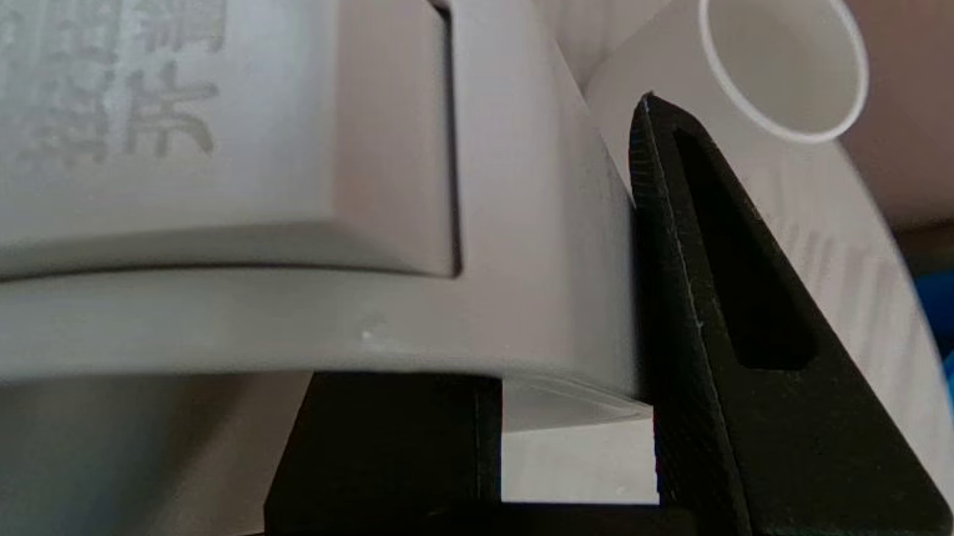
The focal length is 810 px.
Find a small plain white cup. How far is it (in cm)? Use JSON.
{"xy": [748, 54], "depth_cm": 32.4}
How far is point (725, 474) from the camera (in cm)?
7.0
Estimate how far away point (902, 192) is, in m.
0.680
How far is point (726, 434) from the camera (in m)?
0.073
